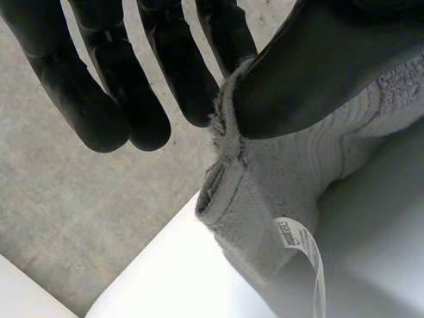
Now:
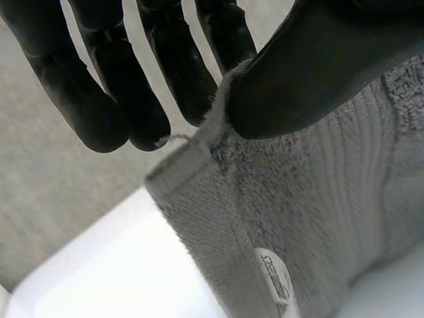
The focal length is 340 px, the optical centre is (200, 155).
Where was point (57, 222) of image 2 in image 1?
[118, 239]
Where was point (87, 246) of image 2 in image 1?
[152, 260]
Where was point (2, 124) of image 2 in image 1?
[48, 144]
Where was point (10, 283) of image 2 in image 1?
[81, 309]
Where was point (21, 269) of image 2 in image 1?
[89, 293]
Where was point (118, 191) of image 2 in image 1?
[176, 197]
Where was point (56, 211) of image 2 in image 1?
[115, 227]
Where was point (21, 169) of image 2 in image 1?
[74, 187]
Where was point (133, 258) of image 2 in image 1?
[203, 266]
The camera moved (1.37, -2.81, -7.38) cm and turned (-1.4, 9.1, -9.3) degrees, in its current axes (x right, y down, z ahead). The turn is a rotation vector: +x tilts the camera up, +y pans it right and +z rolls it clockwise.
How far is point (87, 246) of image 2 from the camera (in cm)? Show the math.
Same point in image 1: (152, 260)
Lens distortion: small
With the camera's turn undone = (152, 260) rotated by (1.4, -9.1, 9.3) degrees = (79, 241)
Disparity in x = 79 - 87 = -8 px, too small to triangulate
Depth by eye ≈ 61.6 cm
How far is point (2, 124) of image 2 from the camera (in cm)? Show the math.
Same point in image 1: (48, 144)
Lens distortion: small
With the camera's turn undone = (48, 144) rotated by (1.4, -9.1, 9.3) degrees = (-18, 103)
Disparity in y = 103 - 124 = -21 px
Pixels from centre = 103 - 155 = -52 px
Depth = (focal length × move down - pixels from centre × move ahead) / disparity = (340 × (-2.81) - (-52) × (-7.38)) / (-21) = (-955.4 - 383.76) / (-21) = -1339.16 / (-21) = 63.8 cm
